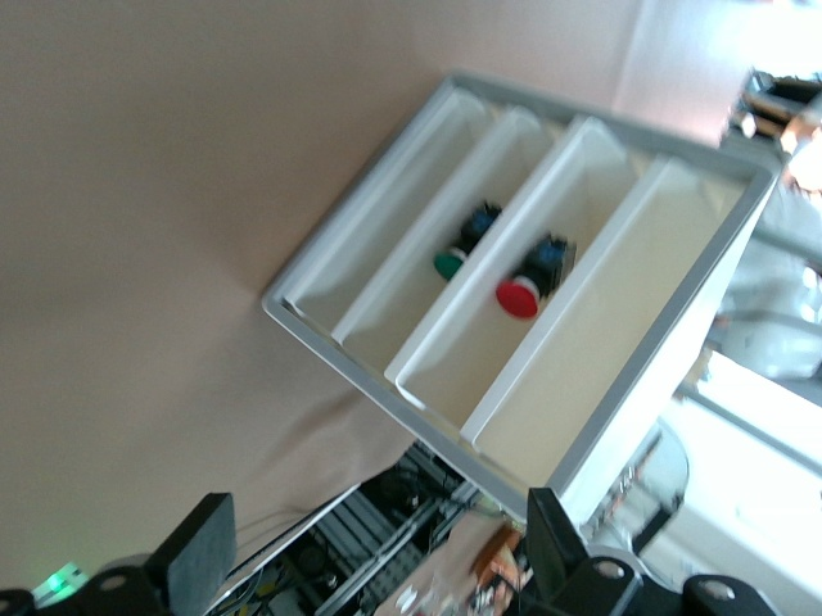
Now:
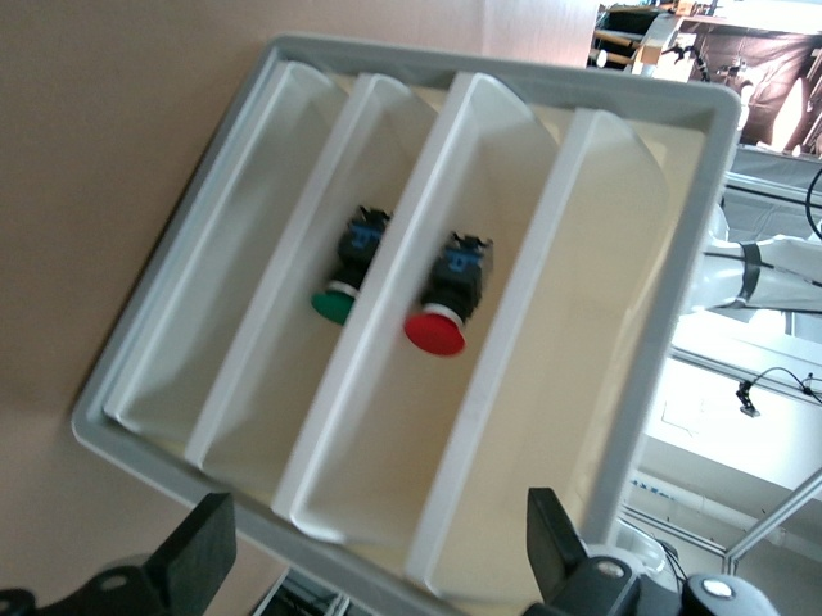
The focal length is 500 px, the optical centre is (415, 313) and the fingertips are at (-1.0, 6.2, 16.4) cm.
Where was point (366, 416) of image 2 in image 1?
[454, 344]
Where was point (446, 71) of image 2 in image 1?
[570, 111]
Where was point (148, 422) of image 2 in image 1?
[309, 313]
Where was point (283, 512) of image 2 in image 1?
[391, 378]
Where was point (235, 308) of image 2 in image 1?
[379, 255]
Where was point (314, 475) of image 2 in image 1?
[415, 363]
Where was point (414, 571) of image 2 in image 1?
[466, 434]
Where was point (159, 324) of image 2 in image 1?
[331, 250]
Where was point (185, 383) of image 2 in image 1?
[337, 295]
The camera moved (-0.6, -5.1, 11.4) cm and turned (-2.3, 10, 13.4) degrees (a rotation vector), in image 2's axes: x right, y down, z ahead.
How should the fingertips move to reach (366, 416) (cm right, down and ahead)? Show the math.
Match in image 1: (454, 344)
Lens distortion: small
Without the rotation = (454, 344) rotated by (2.3, -10, -13.4) degrees = (371, 324)
Disparity in y = 324 - 416 = -92 px
Pixels from centre = 324 - 313 = 11 px
Depth = (focal length · move down - pixels from centre · move ahead) / disparity = (500 · (-5.1) - 11 · 11.4) / (-92) = (-2550 - 125.4) / (-92) = -2675.4 / (-92) = 29.1 cm
Right of the camera = (x - centre x) · depth / focal length = (366 - 415) · 29.1 / 500 = -2.9 cm
Down from the camera = (y - centre y) · depth / focal length = (416 - 313) · 29.1 / 500 = 6.0 cm
From the fingertips = (right, down, depth) - fingertips = (-2.9, 6.0, 29.1) - (-1.0, 6.2, 16.4) = (-1.9, -0.2, 12.7) cm
Between the fingers? no
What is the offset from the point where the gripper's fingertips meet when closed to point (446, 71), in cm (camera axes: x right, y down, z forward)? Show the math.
Match in image 1: (570, 111)
Lens distortion: small, but there's too little parallax to triangulate reliably
Depth ≈ 27.9 cm
Right of the camera ≈ 1.8 cm
Down from the camera ≈ -13.7 cm
From the fingertips = (right, down, depth) - fingertips = (1.8, -13.7, 27.9) - (-1.0, 6.2, 16.4) = (2.8, -19.9, 11.5) cm
Between the fingers? no
